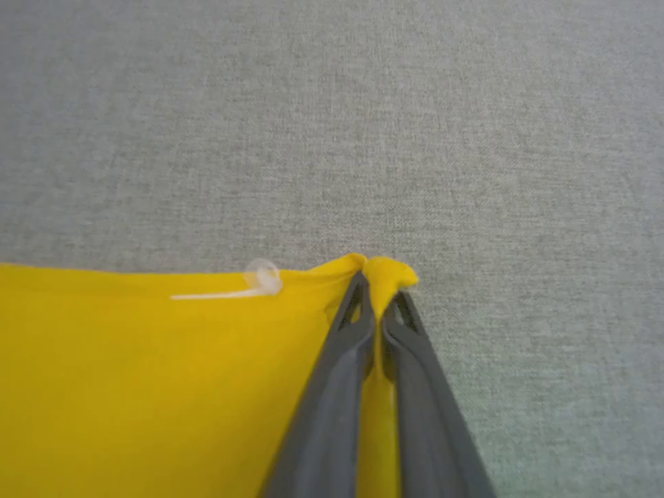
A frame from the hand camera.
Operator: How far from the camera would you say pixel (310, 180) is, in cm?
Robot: Approximately 11.4cm
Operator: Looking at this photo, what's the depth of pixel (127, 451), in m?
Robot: Approximately 0.086m
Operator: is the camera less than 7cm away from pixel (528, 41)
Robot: No
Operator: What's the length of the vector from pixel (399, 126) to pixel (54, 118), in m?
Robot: Approximately 0.122m
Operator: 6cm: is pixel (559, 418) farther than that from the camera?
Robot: Yes
